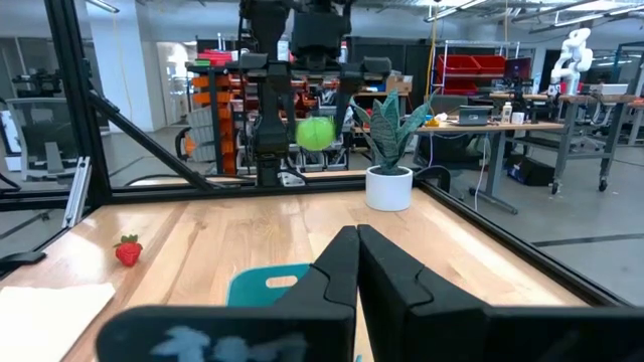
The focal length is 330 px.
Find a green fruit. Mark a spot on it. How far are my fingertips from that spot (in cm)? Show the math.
Where the fingertips would meet: at (355, 238), depth ≈ 10.9 cm
Green fruit: at (316, 129), depth ≈ 40.5 cm
Forward = object depth − fingertip depth = 40.5 − 10.9 = 29.6 cm
Right of the fingertips ≈ -2.0 cm
Down from the fingertips ≈ -8.5 cm
Straight-line distance = √(forward² + right² + down²) = √(29.6² + (-2.0)² + (-8.5)²) = 30.9 cm
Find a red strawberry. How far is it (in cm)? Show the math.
Location: (128, 247)
Edges: (128, 235), (128, 265)
Apparent size = 265 − 235 = 30 px
Real size ≈ 4.4 cm
Distance from the camera = focal length × real size ÷ apparent size = 330 × 4.4 ÷ 30 = 48.4 cm
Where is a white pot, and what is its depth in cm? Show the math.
Location: (387, 187)
Edges: (366, 188), (411, 188)
Apparent size = 411 − 366 = 45 px
Real size ≈ 8.9 cm
Distance from the camera = focal length × real size ÷ apparent size = 330 × 8.9 ÷ 45 = 65.3 cm
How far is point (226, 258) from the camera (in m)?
0.483
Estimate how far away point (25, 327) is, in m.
0.335
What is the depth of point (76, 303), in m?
0.370
